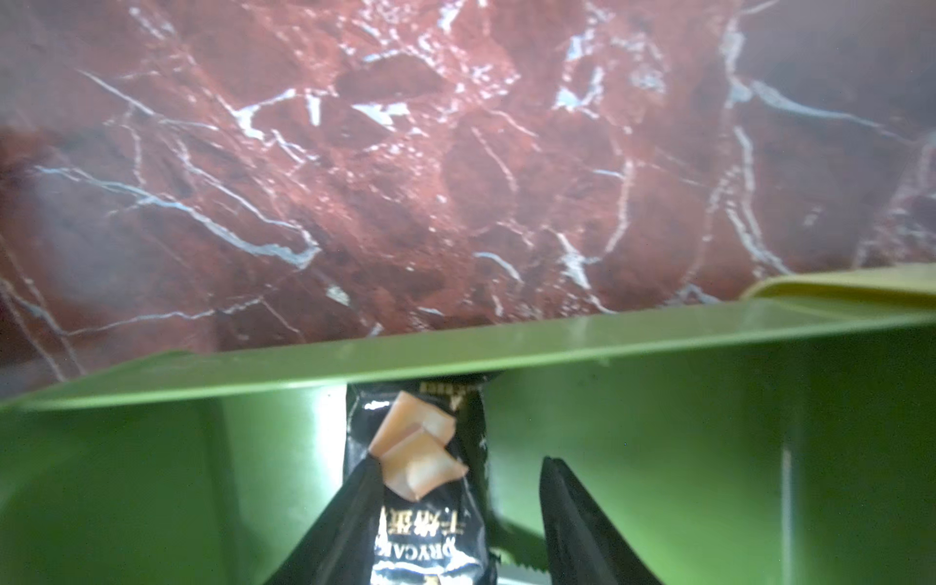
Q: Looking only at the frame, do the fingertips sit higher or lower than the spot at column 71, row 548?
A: Higher
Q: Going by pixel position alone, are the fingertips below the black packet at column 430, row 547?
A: No
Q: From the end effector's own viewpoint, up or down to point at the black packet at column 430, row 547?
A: Down
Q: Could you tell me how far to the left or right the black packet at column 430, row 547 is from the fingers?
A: Left 0.9 cm
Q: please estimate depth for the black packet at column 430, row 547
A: About 9.3 cm
